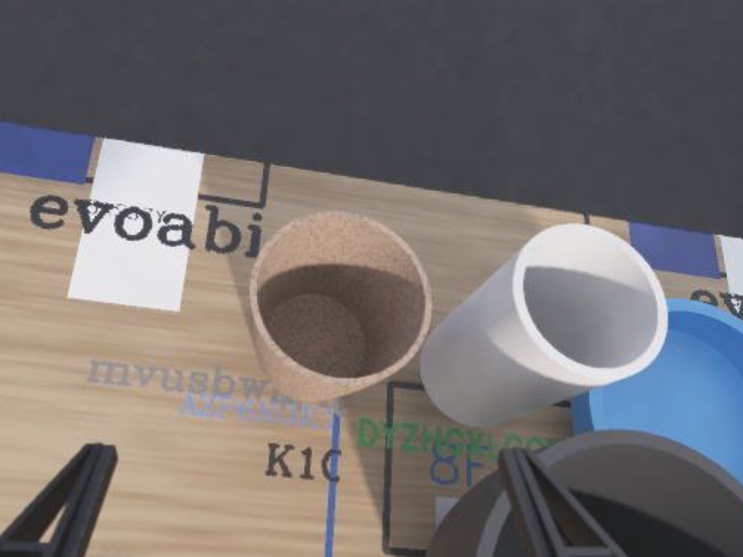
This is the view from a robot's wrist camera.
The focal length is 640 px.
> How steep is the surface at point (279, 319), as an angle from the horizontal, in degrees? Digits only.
1
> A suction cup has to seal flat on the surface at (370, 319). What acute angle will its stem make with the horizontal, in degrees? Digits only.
8
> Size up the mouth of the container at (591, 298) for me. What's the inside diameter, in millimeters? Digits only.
37
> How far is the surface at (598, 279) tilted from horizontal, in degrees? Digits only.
90
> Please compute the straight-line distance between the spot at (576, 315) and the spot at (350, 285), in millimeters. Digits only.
71
